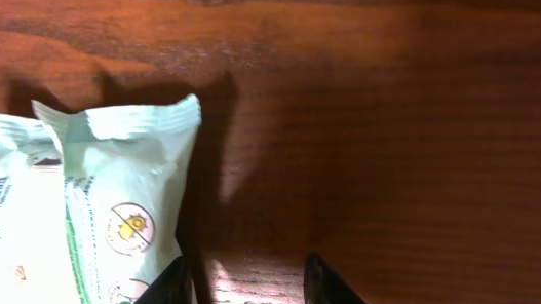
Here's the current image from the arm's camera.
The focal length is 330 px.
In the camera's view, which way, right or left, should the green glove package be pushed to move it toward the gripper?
Right.

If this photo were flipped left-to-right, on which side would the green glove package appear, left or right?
Right.

